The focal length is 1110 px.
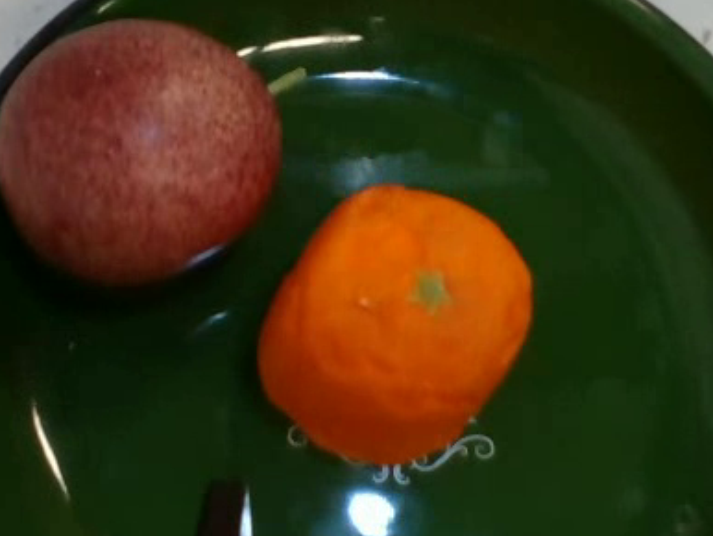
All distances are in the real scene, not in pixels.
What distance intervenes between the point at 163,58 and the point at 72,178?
0.035 meters

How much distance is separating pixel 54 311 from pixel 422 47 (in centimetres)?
12.8

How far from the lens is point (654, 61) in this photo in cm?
31.0

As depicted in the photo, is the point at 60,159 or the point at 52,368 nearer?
the point at 60,159

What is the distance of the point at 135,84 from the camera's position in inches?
9.71

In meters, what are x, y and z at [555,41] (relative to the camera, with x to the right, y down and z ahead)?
(0.055, -0.063, 0.320)

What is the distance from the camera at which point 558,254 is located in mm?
312

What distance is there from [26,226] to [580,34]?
0.160 m

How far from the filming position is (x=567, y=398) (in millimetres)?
298

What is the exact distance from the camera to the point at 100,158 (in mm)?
241

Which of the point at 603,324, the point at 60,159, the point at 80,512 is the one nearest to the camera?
the point at 60,159

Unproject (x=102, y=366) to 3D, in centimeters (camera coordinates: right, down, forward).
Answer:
(-6.5, 2.5, 28.1)

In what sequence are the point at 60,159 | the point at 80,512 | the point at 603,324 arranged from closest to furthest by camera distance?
the point at 60,159, the point at 80,512, the point at 603,324

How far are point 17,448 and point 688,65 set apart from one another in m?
0.199

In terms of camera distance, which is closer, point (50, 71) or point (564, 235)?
point (50, 71)

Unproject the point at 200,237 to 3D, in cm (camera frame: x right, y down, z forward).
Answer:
(-3.6, -0.7, 25.6)

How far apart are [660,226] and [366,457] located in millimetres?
107

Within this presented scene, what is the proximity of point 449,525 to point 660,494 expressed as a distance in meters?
0.055

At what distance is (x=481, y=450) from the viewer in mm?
290

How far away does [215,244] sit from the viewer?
0.264m

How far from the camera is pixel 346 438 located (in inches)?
10.54

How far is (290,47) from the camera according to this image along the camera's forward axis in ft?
1.045
